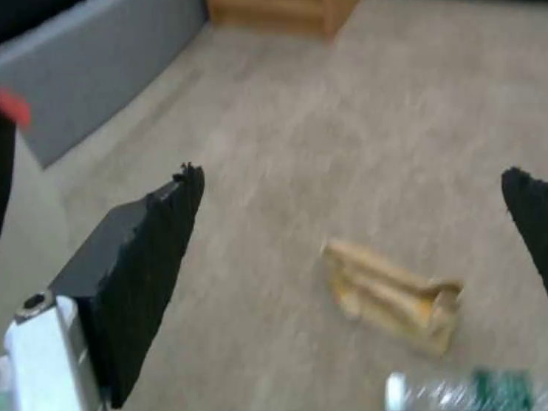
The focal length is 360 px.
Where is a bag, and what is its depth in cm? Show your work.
Position in the image: (396, 294)
Opposite edges: (327, 275), (456, 322)
Span in pixels = √((456 - 327)² + (322 - 275)²) = 137 px
Real span ≈ 17.6 cm
Depth = focal length × real span / span in pixels = 360 × 17.6 / 137 = 46.2 cm
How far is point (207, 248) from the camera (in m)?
0.590
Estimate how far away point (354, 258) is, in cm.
49.7
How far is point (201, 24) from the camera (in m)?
1.096
